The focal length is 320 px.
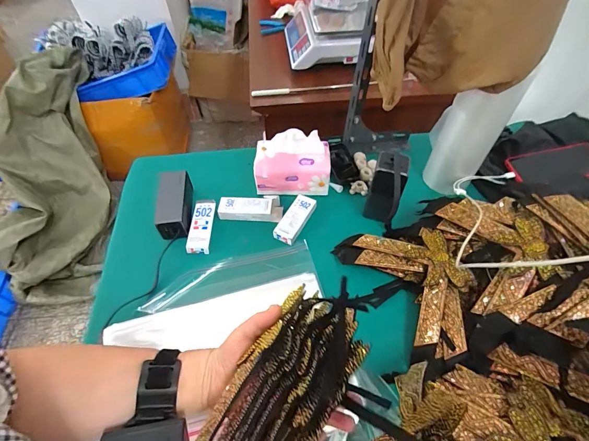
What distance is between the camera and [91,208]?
1.411 m

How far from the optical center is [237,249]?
565mm

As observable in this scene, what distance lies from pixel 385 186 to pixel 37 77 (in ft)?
4.745

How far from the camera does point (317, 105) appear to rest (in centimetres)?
88.8

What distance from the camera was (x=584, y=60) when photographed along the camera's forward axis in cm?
63.9

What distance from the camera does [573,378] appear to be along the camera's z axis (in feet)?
1.247

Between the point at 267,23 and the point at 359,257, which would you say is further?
the point at 267,23

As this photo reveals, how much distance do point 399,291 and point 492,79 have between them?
1.053 ft

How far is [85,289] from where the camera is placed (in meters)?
1.338

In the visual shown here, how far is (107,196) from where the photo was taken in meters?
1.445

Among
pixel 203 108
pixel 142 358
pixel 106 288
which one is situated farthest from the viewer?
pixel 203 108

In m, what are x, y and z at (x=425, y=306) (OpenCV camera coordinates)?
(0.191, 0.125, 0.461)

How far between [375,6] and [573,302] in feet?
1.609

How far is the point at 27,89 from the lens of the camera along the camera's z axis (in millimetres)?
1209

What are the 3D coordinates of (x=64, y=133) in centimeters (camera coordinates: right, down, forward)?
(-99.8, -37.9, 137.6)

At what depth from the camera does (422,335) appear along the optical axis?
44.5 cm

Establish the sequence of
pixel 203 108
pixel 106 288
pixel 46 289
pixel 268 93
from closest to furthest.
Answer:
pixel 106 288, pixel 268 93, pixel 46 289, pixel 203 108

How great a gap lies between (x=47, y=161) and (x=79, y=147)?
0.140 m

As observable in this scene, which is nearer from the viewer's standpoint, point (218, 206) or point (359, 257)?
point (359, 257)

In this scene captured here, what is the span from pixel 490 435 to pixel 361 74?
1.825 feet

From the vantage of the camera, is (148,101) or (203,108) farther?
(203,108)

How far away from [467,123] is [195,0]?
6.135ft

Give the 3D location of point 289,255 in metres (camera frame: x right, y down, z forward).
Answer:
(-0.010, 0.061, 0.557)
